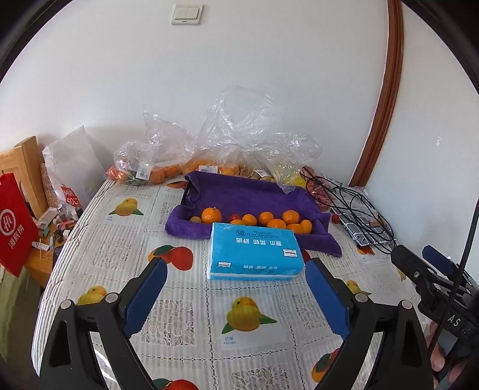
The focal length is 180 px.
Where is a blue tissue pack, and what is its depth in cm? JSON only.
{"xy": [243, 252], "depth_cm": 27.7}
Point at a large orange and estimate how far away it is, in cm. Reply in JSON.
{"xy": [210, 215], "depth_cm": 36.2}
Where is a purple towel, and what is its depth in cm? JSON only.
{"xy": [235, 195], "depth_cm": 49.5}
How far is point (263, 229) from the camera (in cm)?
32.5
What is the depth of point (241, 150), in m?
0.47
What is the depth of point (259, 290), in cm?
29.1
